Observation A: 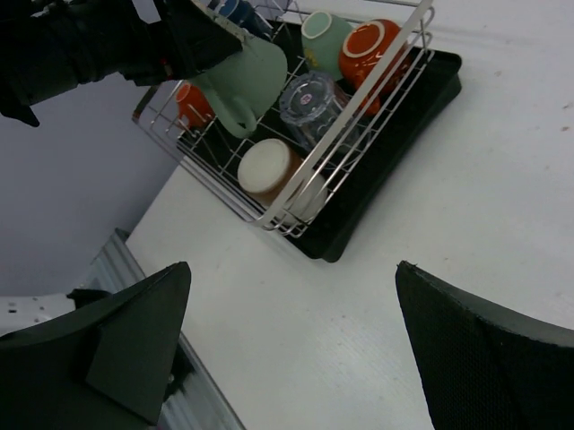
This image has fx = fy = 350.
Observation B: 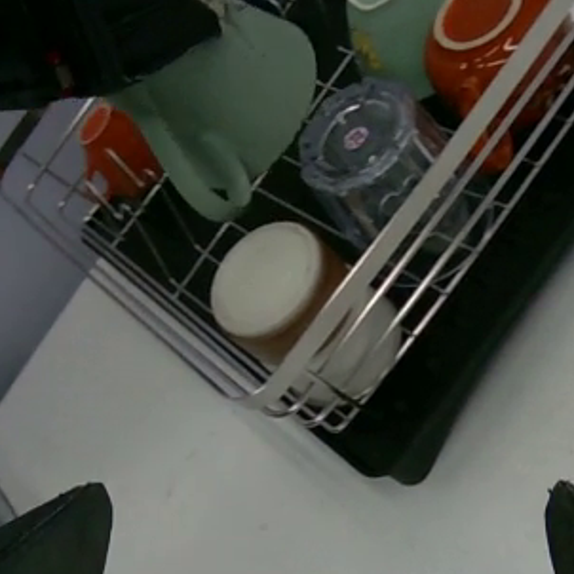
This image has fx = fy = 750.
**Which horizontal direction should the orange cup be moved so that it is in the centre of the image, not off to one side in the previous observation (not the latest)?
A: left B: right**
B

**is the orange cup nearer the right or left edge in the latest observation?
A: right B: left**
B

